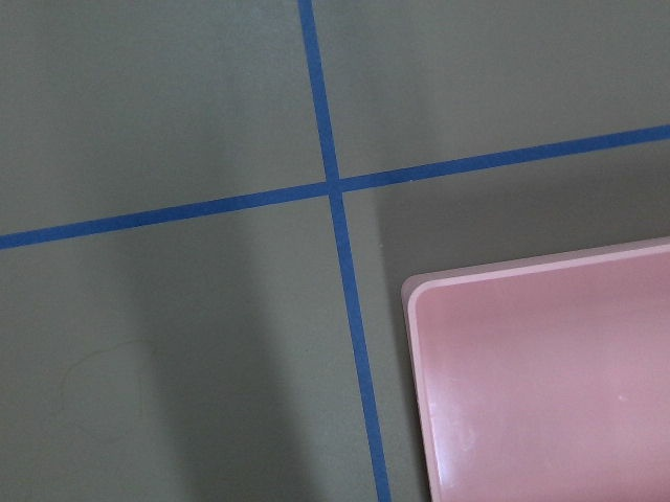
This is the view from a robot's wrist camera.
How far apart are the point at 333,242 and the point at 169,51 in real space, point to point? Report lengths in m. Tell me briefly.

Looks like 0.183 m.

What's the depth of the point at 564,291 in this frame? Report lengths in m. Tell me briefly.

0.356 m from the camera.

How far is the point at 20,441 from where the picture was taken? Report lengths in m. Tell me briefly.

0.368 m.

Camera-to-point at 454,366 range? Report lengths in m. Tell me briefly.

0.360 m or so.

